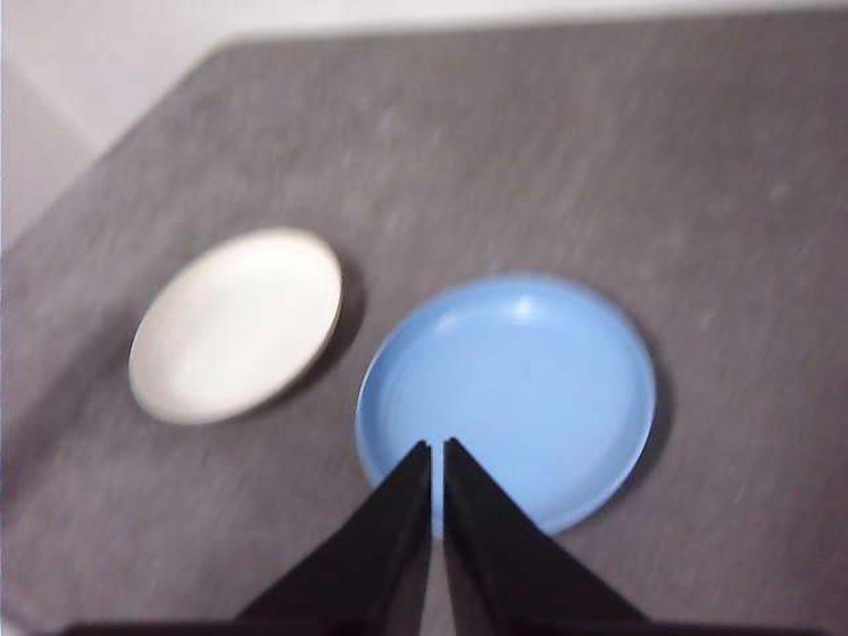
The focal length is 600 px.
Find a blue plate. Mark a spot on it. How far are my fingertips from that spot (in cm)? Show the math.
Where the fingertips would meet: at (439, 459), depth ≈ 12.3 cm
Blue plate: at (525, 367), depth ≈ 42.8 cm
Forward = object depth - fingertip depth = 42.8 - 12.3 = 30.5 cm
Right of the fingertips ≈ 6.4 cm
Down from the fingertips ≈ 0.7 cm
Distance = √(forward² + right² + down²) = √(30.5² + 6.4² + 0.7²) = 31.2 cm
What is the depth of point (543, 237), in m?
0.50
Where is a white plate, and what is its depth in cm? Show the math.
Pixel: (236, 325)
Edge pixels: (133, 394), (335, 260)
Size in pixels = √((335 - 133)² + (394 - 260)²) = 242 px
Physical size ≈ 19.9 cm
Depth = focal length × physical size / size in pixels = 600 × 19.9 / 242 = 49.3 cm
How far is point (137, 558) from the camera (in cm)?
43.1
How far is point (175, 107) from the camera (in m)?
0.86
